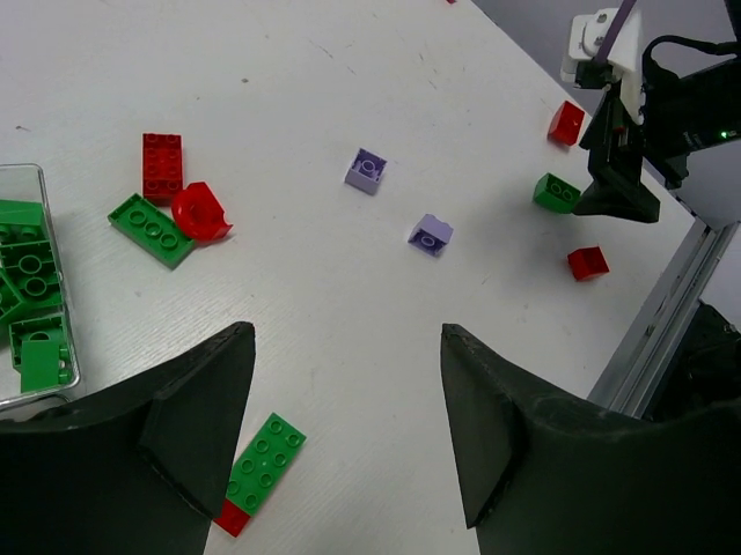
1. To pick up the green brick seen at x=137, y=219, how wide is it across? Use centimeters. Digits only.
3.3
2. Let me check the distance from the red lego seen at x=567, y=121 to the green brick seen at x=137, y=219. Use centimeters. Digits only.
51.9
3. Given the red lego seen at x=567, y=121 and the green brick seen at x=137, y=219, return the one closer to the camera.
green brick
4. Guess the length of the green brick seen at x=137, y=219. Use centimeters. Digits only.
6.8
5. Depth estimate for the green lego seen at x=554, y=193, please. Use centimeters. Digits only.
52.5
